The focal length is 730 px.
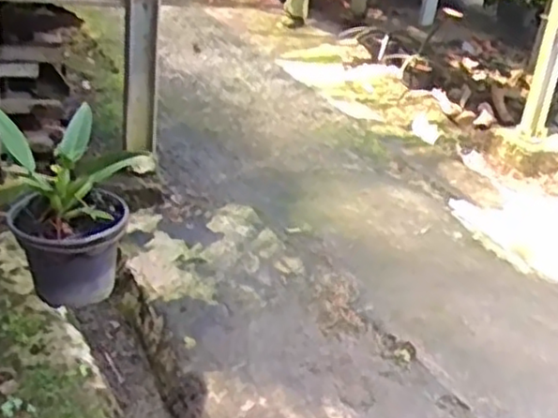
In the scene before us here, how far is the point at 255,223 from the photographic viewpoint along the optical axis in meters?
1.830

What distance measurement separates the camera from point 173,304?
1500mm

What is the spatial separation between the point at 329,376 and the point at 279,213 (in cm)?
65.9

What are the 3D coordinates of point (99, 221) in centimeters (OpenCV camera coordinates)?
(-26.2, 1.9, 108.2)

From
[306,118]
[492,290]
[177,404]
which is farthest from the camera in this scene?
[306,118]

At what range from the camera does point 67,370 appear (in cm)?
127.2

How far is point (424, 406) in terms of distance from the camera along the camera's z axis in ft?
4.157

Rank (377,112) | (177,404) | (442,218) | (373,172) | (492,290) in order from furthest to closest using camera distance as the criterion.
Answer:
1. (377,112)
2. (373,172)
3. (442,218)
4. (492,290)
5. (177,404)

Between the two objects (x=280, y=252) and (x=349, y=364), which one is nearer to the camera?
(x=349, y=364)

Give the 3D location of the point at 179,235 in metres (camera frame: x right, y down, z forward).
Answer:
(-0.233, 0.063, 1.723)

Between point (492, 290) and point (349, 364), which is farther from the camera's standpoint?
point (492, 290)

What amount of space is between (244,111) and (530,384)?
1499 mm

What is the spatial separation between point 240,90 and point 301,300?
4.616 feet

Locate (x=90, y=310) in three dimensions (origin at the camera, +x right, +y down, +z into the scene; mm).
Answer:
(-401, 217, 1565)

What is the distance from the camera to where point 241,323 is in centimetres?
143.3

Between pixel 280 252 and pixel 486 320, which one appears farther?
pixel 280 252

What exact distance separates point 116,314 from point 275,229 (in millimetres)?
453

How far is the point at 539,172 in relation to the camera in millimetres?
2388

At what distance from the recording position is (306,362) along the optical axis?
1.359m

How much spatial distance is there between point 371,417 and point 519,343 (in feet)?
1.281

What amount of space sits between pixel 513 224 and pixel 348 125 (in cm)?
76.1

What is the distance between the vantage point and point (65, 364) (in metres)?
1.288

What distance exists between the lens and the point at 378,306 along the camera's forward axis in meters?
1.529
